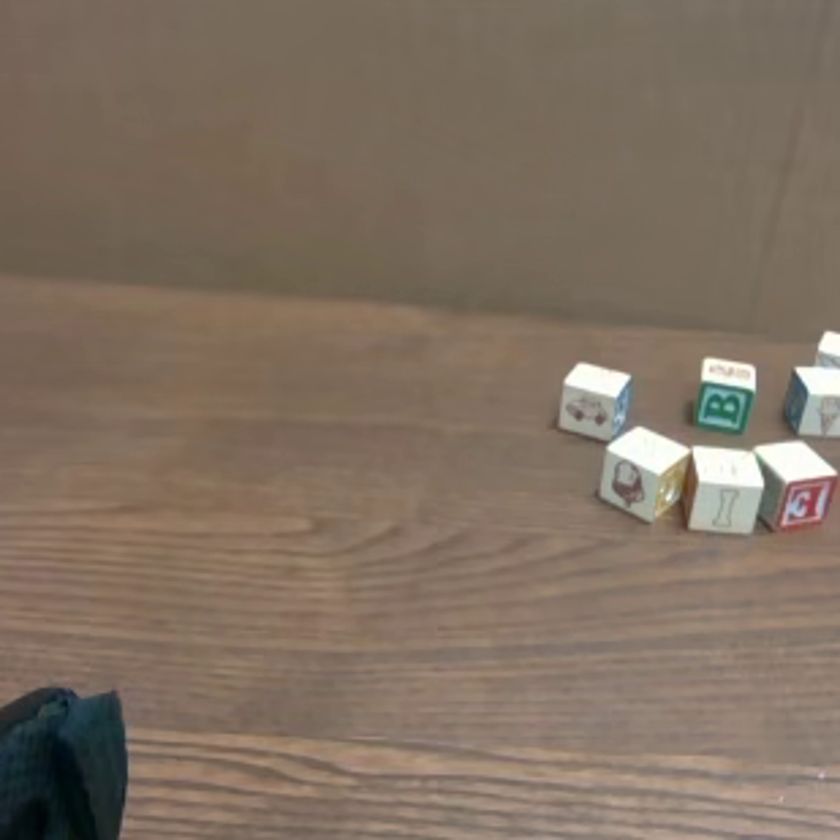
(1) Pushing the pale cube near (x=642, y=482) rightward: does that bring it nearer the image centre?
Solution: No
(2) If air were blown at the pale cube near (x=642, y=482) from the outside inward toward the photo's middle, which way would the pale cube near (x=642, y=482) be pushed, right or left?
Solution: Left
